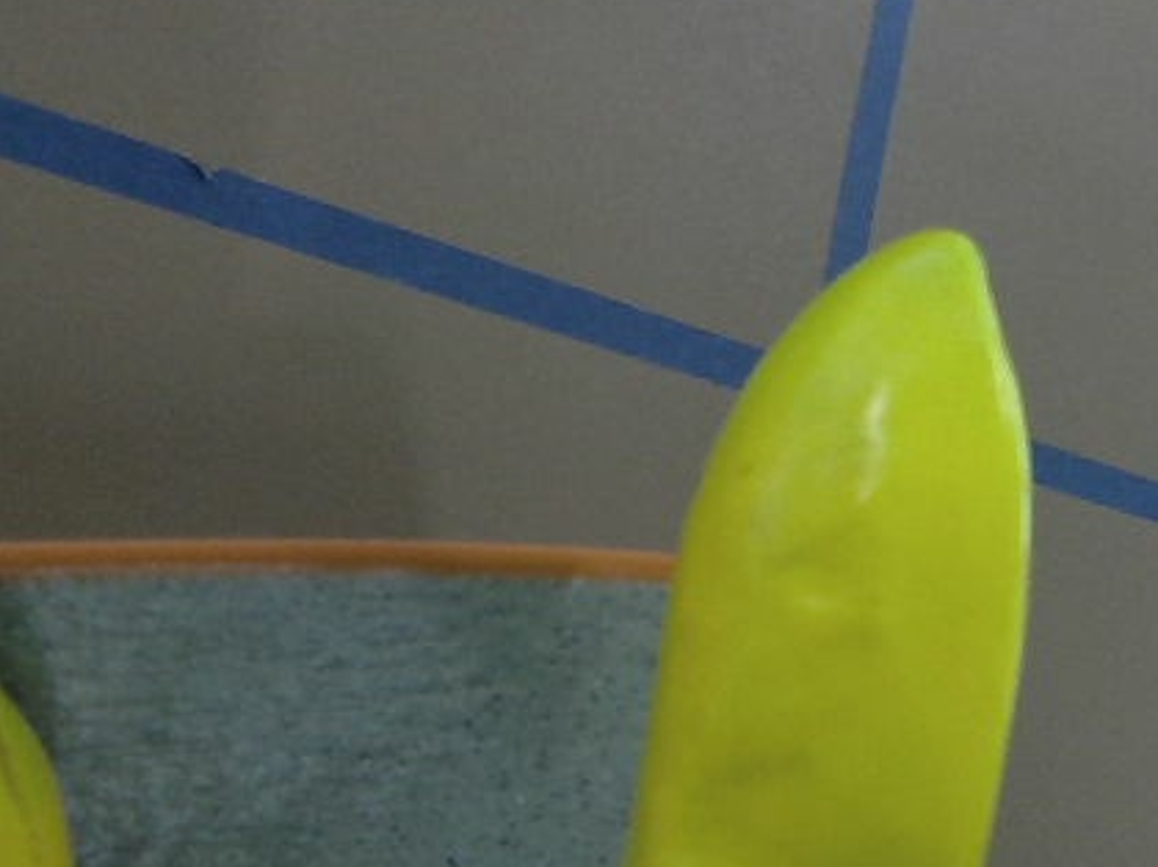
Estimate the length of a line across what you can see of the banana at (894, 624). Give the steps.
True size ≈ 3.7 cm
Edge pixels: (675, 586), (1021, 646)
Size in the image = √((1021 - 675)² + (646 - 586)²) = 351 px
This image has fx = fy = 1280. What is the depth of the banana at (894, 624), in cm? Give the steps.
Distance from the camera = focal length · true size / size in the image = 1280 · 3.7 / 351 = 13.5 cm
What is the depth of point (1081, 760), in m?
0.31
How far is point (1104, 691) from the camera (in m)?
0.31
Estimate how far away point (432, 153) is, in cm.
24.4
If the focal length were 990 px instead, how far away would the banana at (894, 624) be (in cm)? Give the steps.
Distance from the camera = focal length · true size / size in the image = 990 · 3.7 / 351 = 10.4 cm
